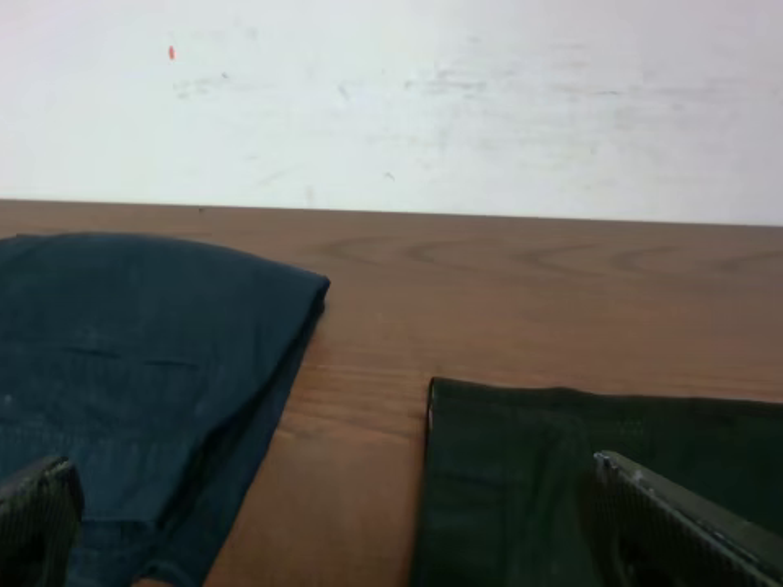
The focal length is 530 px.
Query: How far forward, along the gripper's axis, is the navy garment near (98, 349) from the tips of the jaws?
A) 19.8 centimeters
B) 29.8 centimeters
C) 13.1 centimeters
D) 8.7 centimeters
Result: A)
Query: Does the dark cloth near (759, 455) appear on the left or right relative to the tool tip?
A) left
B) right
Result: B)
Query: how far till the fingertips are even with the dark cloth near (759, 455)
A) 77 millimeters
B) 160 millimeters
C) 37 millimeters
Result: B)
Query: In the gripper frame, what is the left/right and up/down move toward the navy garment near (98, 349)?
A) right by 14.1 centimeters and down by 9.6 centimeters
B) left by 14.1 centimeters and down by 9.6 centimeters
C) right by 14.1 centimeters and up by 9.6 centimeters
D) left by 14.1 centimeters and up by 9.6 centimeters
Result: B)
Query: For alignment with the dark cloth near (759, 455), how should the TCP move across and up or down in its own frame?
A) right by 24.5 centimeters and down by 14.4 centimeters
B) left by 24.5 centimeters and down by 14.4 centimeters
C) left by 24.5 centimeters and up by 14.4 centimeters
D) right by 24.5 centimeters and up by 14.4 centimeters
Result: A)
